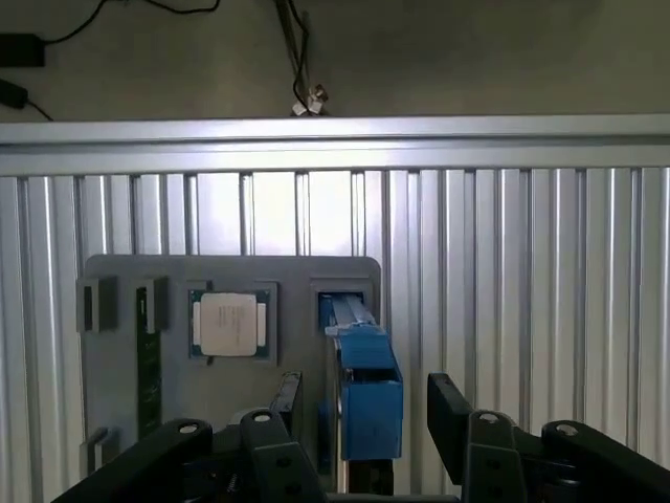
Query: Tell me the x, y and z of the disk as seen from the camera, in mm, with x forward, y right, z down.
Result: 133, 11, 46
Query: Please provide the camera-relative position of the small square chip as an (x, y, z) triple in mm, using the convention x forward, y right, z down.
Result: 271, -68, 44
